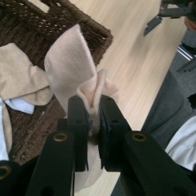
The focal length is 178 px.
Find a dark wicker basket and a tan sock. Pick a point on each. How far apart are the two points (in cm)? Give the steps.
Dark wicker basket: pixel (82, 19), depth ≈ 22.1 cm
Tan sock: pixel (10, 73), depth ≈ 27.7 cm
Gap across the image ≈ 12.5 cm
Depth gap = 27.7 − 22.1 = 5.6 cm
Straight-line distance = √(gap across the image² + depth gap²) = √(12.5² + 5.6²) = 13.7 cm
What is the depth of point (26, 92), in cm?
27.6
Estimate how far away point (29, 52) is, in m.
0.311
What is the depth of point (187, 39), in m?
1.361
